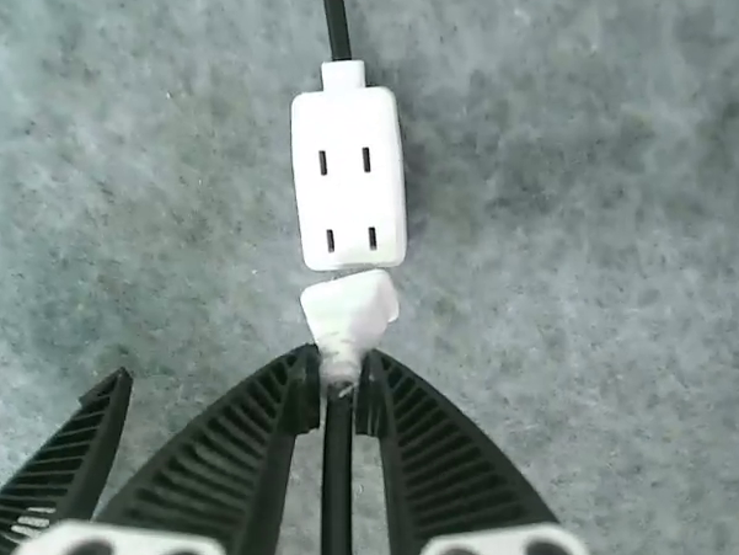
**Question:** Order point [91, 474] and point [703, 495] by distance to the camera: which is closest?
**Answer:** Point [91, 474], I think.

**Question:** Depth-wise, which is further back, point [694, 73] or point [209, 500]?
**Answer:** The farther one is point [694, 73].

**Question:** Say the depth of point [400, 127].
**Answer:** That's 6.4 inches.

